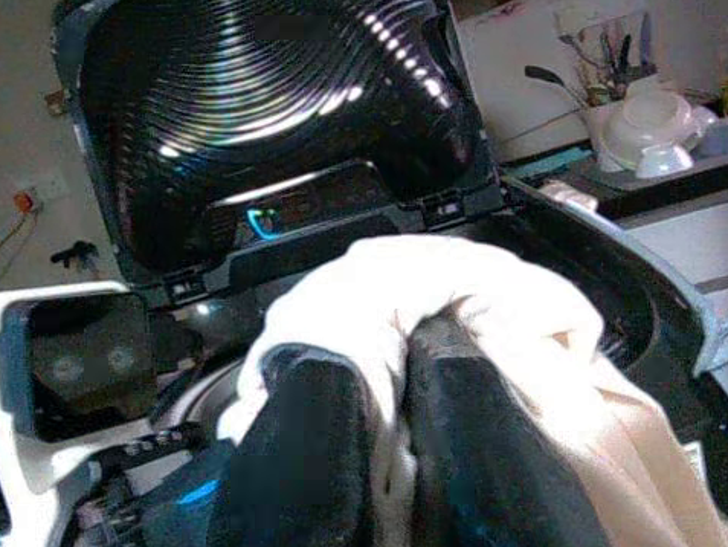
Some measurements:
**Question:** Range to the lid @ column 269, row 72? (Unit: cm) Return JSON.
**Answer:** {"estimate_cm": 73.7}

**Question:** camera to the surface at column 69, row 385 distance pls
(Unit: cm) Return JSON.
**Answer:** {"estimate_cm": 17.5}

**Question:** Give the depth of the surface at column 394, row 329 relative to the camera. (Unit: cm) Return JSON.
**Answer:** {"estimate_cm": 8.9}

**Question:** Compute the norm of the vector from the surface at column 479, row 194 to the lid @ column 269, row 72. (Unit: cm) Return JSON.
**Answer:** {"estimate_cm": 29.8}

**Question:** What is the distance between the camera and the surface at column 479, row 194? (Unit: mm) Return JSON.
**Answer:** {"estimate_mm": 778}

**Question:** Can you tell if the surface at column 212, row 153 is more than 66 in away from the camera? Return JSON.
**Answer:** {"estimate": false}

